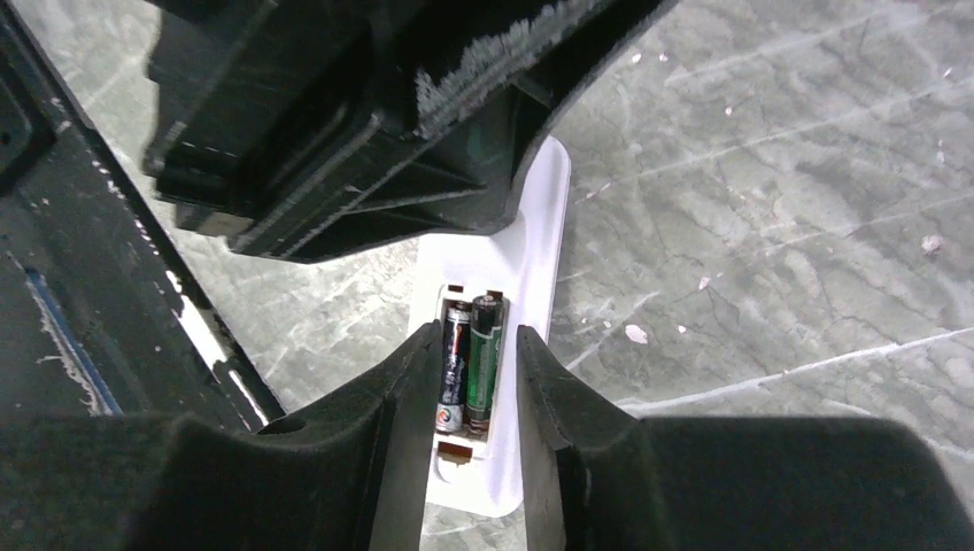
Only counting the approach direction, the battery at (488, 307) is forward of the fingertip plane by 15 mm.
